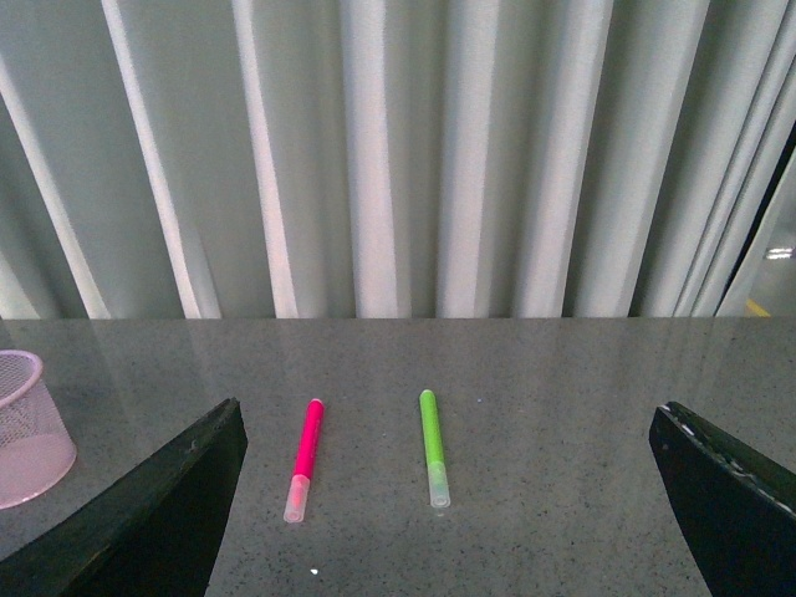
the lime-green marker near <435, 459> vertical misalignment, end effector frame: down by 0.264m
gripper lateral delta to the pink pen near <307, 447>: left by 0.091m
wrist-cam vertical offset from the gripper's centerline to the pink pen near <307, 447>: down by 0.266m
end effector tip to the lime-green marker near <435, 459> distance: 0.352m
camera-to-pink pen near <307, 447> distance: 0.448m
